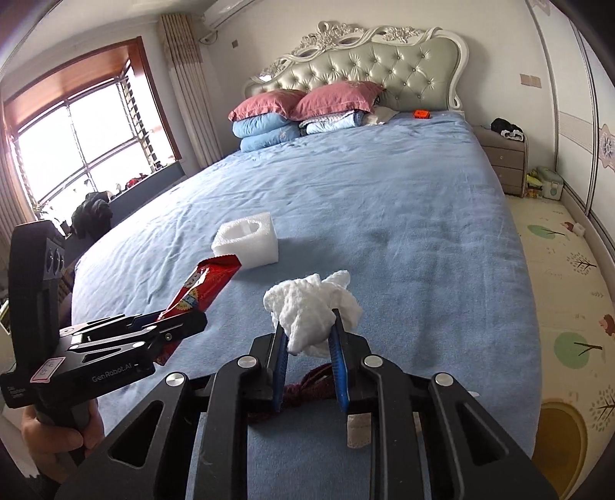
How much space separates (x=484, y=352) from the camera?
0.481 feet

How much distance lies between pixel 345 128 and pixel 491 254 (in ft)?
4.553

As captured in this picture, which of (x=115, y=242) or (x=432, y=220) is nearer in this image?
(x=432, y=220)

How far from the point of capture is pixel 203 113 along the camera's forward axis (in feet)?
6.362

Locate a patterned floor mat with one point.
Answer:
[569,308]

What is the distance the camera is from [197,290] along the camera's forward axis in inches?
7.08

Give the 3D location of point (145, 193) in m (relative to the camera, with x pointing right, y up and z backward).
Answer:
(-1.472, 0.601, -1.743)

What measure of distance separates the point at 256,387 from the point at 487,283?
0.822 ft

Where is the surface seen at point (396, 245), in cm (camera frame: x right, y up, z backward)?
(11.8, 1.7, -29.2)

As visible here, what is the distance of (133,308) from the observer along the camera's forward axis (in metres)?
0.348

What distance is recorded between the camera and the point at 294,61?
1.561 m

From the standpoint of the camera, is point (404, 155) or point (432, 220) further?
point (404, 155)

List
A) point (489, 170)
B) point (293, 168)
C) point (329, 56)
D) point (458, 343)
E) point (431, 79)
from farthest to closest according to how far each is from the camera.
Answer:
point (329, 56) > point (431, 79) > point (293, 168) > point (489, 170) > point (458, 343)

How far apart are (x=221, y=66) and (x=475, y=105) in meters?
2.601

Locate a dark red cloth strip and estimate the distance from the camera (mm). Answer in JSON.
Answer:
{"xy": [311, 381], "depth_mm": 158}

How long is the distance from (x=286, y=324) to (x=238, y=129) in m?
2.060

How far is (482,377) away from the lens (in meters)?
0.131

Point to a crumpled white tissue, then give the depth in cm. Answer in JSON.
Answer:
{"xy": [313, 308], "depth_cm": 10.6}

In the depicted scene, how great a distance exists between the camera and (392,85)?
1.327 m

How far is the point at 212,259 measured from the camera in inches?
7.94
